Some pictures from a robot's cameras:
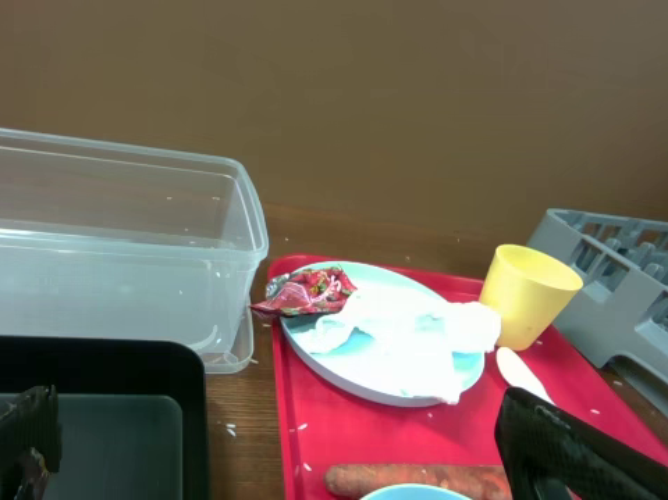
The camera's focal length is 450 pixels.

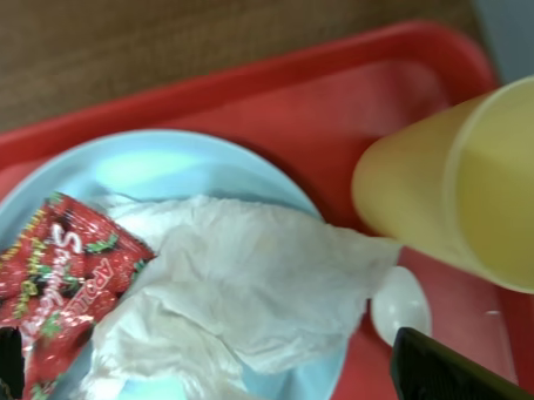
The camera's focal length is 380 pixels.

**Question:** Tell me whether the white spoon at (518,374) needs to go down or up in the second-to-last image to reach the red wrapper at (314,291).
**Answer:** up

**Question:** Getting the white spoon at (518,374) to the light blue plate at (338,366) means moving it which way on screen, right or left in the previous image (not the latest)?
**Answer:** left

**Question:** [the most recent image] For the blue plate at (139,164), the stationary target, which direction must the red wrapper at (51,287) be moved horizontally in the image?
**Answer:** right

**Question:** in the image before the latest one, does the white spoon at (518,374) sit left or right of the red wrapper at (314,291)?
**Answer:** right

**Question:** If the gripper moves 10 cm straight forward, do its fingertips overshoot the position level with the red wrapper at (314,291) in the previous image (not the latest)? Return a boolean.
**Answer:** false

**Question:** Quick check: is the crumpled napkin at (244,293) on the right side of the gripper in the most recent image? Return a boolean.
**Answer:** true

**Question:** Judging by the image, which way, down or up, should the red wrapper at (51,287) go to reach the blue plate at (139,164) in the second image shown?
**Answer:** up

